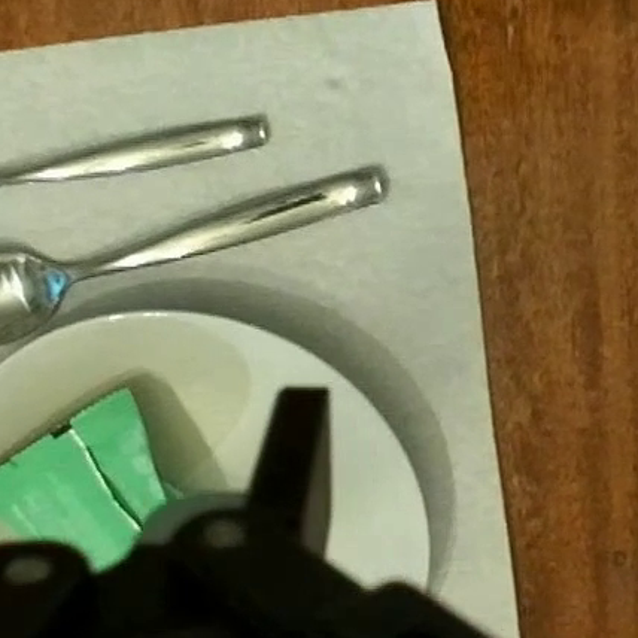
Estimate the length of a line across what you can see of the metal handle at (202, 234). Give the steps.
Actual size ≈ 14.2 cm
Edges: (68, 273), (386, 181)
Size in the image = √((386 − 68)² + (273 − 181)²) = 331 px
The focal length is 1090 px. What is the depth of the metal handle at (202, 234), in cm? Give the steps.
Depth = focal length × actual size ÷ size in the image = 1090 × 14.2 ÷ 331 = 46.8 cm
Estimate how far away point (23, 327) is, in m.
0.470
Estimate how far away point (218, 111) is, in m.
0.452
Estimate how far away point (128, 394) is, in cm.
46.4
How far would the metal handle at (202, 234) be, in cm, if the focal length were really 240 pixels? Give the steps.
Depth = focal length × actual size ÷ size in the image = 240 × 14.2 ÷ 331 = 10.3 cm
